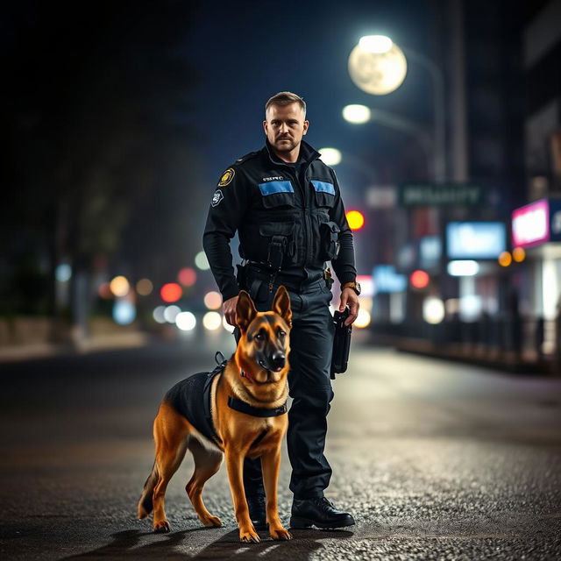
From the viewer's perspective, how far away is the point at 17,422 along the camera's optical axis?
1235cm

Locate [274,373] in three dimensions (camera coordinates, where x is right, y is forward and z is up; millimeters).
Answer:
(-27, 4895, -435)

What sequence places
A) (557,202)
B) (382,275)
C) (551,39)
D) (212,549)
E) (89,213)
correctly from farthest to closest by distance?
(382,275) → (89,213) → (551,39) → (557,202) → (212,549)

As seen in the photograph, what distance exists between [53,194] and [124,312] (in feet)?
72.9

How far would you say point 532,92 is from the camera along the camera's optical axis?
40.1 meters

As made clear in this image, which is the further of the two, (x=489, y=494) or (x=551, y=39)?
(x=551, y=39)

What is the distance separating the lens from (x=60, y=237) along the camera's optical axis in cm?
4600

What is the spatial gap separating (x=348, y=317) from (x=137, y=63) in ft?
140

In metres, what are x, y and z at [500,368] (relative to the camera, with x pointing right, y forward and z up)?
(4.71, 22.44, -1.88)

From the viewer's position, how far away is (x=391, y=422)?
12.0 m

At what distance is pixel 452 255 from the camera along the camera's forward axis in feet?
105

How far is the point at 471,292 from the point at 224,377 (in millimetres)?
49853

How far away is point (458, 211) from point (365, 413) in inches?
1783

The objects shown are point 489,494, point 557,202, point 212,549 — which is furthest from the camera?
point 557,202

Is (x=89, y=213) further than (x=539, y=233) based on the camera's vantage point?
Yes

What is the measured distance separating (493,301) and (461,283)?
4.10 metres

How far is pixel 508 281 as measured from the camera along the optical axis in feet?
152

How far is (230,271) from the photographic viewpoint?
17.8ft

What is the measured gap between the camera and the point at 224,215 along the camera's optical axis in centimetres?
553

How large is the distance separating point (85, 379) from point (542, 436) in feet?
41.5

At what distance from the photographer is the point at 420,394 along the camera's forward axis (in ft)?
53.4

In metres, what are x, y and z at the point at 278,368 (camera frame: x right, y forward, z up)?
(-0.01, 4.79, -0.40)

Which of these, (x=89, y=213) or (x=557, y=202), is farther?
(x=89, y=213)
